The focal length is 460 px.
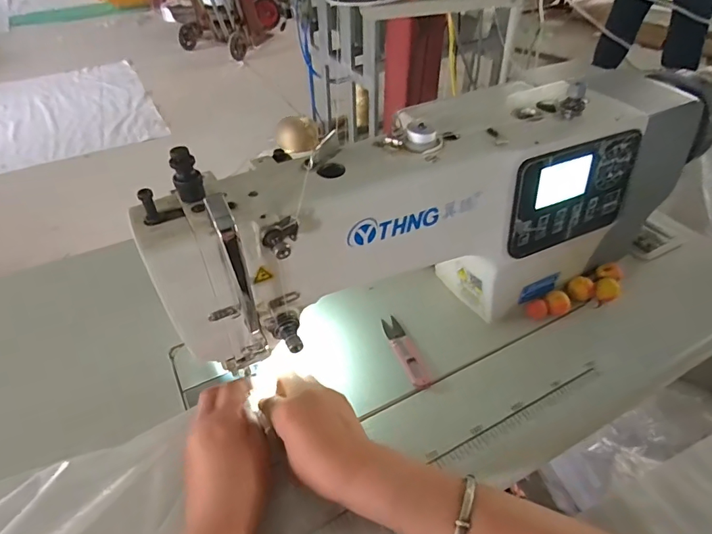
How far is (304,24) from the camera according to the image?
1.81 meters

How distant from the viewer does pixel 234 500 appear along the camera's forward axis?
1.136 feet

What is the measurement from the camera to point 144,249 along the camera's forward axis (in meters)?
0.30

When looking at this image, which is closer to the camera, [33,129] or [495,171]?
[495,171]

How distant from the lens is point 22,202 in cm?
211.7

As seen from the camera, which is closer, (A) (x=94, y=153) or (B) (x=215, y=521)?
(B) (x=215, y=521)

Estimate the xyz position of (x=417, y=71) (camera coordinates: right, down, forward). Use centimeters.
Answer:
(14.0, -44.2, 104.5)

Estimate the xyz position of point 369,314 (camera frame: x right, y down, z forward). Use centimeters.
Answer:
(1.7, 5.7, 54.9)

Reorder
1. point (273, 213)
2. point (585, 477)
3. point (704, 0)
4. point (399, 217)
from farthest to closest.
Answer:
1. point (704, 0)
2. point (585, 477)
3. point (399, 217)
4. point (273, 213)

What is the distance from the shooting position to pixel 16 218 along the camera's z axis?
2.13m

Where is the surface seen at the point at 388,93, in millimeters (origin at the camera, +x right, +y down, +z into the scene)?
(81, -423, 1124)

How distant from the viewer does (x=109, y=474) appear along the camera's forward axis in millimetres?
377

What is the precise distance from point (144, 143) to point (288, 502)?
231.3 centimetres

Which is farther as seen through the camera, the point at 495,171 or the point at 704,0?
the point at 704,0

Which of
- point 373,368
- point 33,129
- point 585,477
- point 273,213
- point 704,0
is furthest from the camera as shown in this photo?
point 33,129

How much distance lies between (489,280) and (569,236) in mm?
89

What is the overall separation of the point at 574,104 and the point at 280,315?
0.32 metres

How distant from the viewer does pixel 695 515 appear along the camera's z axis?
64.5 cm

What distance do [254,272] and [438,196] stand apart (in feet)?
0.53

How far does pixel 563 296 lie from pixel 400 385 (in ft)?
0.71

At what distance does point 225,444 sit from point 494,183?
307 mm

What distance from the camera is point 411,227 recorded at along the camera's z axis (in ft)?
1.25

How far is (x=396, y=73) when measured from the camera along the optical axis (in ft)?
3.51
